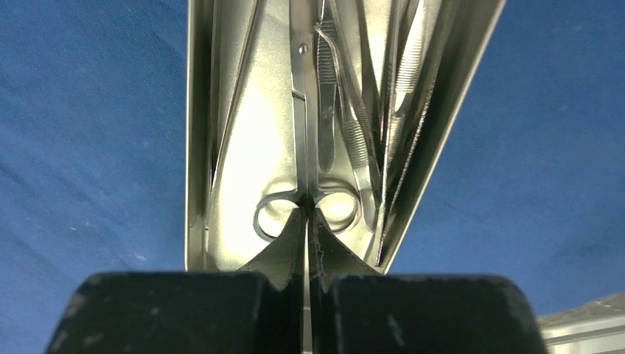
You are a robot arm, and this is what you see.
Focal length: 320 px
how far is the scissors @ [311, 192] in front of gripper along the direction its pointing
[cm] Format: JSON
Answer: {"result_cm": 0.9}
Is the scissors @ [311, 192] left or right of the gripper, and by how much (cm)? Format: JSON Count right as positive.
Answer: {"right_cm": 0.2}
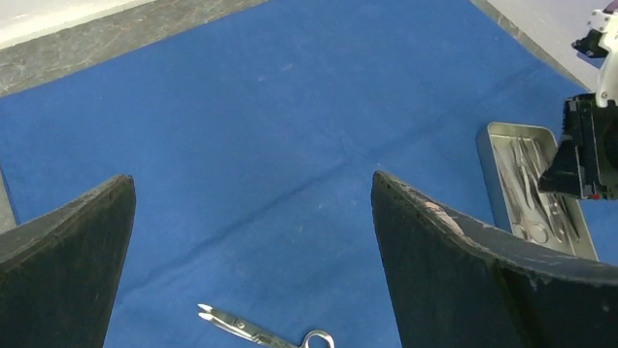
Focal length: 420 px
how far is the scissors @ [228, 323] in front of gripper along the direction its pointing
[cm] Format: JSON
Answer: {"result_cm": 3.5}
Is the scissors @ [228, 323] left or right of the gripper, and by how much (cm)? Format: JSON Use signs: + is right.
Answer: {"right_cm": -2.6}
